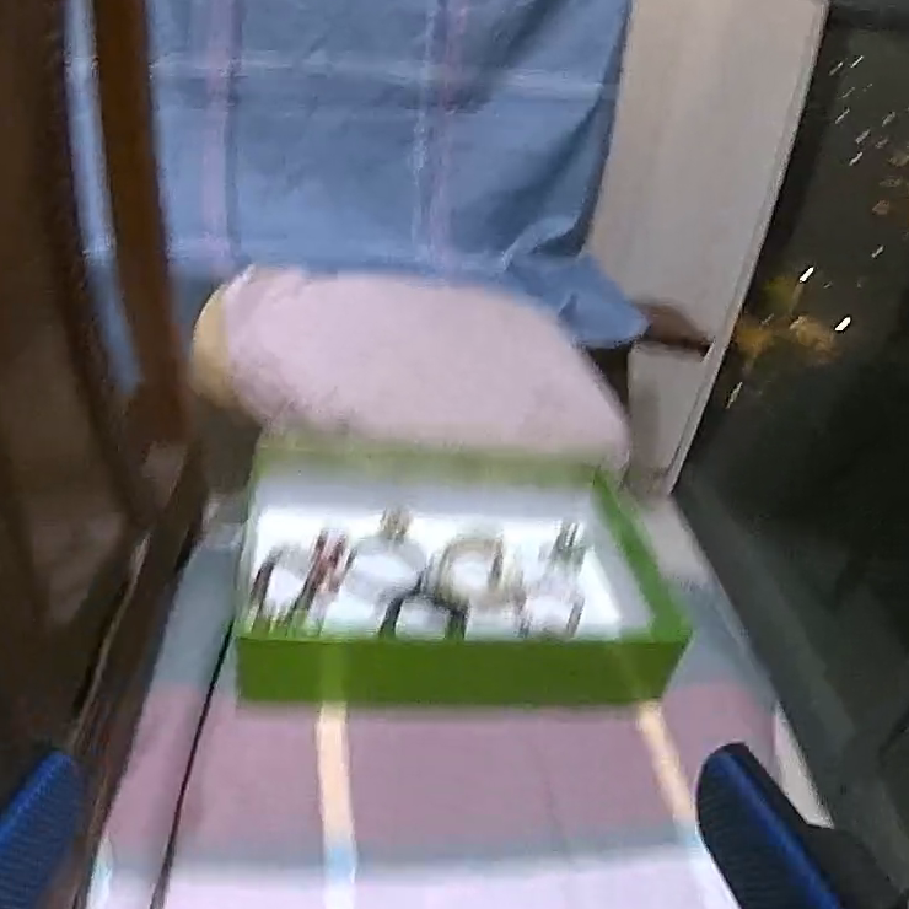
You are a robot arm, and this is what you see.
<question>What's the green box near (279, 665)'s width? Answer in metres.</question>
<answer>0.298 metres</answer>
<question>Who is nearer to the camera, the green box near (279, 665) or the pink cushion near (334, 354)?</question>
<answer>The green box</answer>
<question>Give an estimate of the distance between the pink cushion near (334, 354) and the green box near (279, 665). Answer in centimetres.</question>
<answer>33.6 centimetres</answer>
